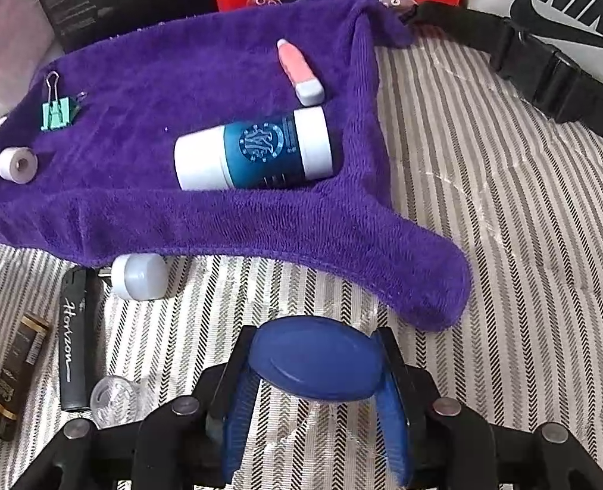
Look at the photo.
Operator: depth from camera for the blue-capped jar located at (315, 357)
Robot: 10 cm
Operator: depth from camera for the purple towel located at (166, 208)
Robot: 15 cm
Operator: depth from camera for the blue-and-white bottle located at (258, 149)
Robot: 16 cm
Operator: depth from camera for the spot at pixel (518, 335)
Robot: 14 cm
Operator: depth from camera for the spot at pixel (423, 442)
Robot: 7 cm
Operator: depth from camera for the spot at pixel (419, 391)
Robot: 8 cm
